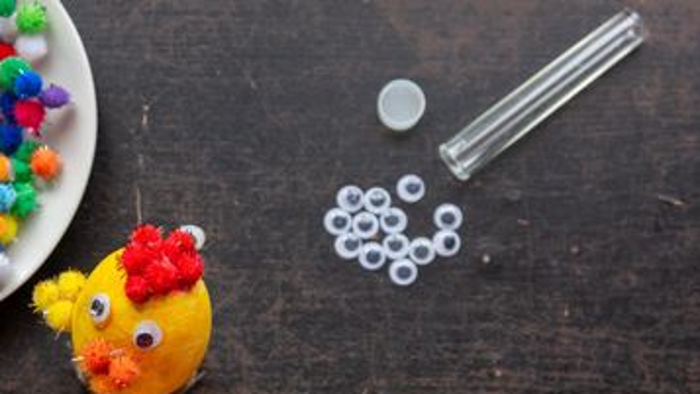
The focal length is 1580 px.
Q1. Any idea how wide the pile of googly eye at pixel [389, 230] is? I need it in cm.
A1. 5

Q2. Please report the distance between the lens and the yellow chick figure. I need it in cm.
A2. 49

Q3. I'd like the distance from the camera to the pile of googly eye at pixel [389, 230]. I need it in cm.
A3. 58

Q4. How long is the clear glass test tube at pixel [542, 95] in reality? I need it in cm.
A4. 9

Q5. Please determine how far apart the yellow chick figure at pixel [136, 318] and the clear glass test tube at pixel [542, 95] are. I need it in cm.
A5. 19

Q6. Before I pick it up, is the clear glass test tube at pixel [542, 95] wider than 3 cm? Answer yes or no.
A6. no

